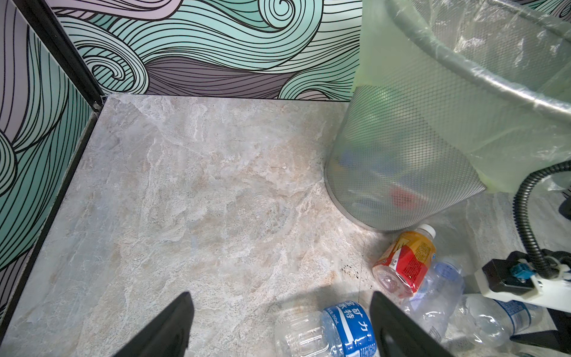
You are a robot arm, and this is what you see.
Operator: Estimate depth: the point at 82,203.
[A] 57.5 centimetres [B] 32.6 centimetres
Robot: B
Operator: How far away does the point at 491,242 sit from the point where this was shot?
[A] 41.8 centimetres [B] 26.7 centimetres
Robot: A
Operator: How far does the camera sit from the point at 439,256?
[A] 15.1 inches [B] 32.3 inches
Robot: A
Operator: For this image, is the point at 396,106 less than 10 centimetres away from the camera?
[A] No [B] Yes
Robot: A
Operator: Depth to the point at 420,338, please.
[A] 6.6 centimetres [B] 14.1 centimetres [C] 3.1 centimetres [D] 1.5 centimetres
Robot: A
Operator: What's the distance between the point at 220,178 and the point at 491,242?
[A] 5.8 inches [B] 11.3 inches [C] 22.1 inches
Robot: C
